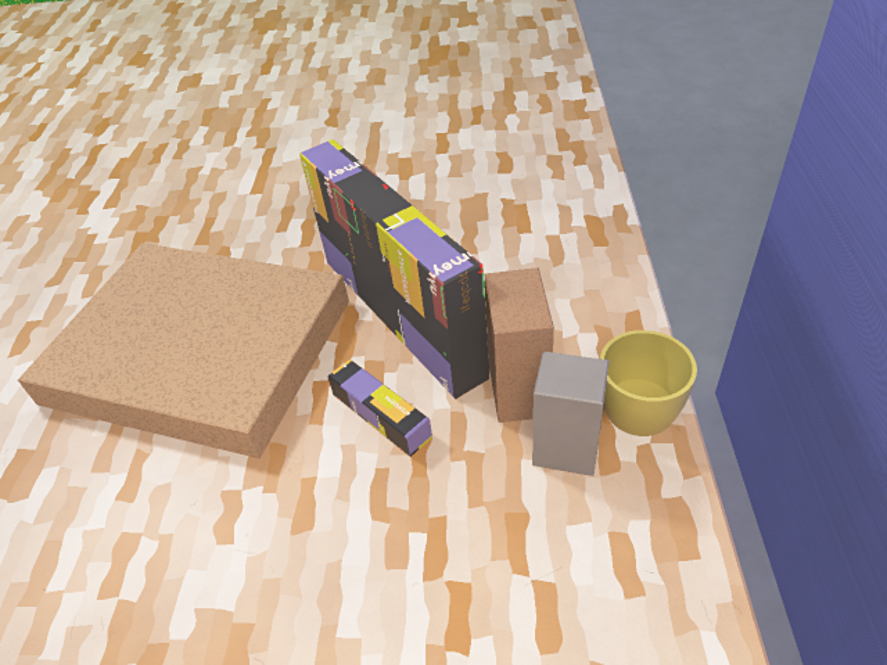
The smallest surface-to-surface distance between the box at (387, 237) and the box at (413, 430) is 2.7 centimetres.
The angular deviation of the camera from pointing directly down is 44°.
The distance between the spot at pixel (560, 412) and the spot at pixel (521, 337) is 4.0 centimetres.
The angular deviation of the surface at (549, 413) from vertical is 0°.
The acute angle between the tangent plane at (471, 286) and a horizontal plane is 90°.
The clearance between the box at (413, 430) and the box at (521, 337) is 3.7 centimetres.
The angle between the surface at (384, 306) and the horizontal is 90°.
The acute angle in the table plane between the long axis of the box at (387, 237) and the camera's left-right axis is 55°.
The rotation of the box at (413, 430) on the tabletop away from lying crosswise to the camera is 44°.
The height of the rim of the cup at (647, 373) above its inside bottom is 3.3 centimetres.
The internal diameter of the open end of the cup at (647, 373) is 4.4 centimetres.
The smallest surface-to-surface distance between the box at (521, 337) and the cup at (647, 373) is 2.5 centimetres.
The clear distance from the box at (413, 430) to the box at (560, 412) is 5.6 centimetres.
